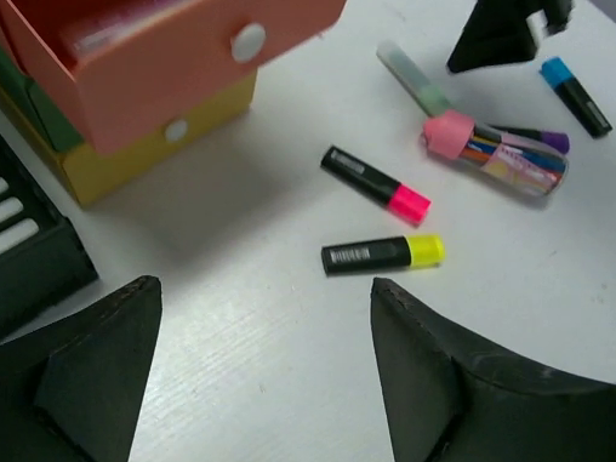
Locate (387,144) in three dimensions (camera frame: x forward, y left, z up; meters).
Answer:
(0.474, -0.078, 0.085)

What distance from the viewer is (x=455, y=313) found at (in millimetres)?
408

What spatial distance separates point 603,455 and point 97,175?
0.37m

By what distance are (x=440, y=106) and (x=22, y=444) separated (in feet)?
1.59

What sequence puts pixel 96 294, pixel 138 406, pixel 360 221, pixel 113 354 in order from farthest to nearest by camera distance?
pixel 360 221 > pixel 96 294 > pixel 138 406 > pixel 113 354

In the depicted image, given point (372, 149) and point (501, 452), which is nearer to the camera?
point (501, 452)

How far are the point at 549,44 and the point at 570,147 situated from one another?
0.523 feet

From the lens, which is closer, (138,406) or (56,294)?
(138,406)

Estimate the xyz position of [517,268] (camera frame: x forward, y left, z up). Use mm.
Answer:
(441, -189, -34)

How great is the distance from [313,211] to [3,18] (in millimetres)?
270

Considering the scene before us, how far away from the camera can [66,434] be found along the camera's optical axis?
0.273ft

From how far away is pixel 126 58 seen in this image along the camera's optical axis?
202 mm

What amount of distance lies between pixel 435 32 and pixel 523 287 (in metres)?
0.32

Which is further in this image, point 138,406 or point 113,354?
point 138,406

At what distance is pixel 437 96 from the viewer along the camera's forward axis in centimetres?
49.6

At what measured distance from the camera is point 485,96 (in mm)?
534

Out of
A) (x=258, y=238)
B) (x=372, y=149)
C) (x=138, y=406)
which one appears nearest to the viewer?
(x=138, y=406)

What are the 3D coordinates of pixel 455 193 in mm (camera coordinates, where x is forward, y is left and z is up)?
(465, -141, 36)

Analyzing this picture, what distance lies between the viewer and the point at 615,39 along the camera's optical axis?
63.3cm

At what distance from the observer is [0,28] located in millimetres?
215

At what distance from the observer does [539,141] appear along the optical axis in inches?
18.06

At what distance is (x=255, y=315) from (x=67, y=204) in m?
0.18

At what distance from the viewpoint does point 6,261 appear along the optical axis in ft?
0.85
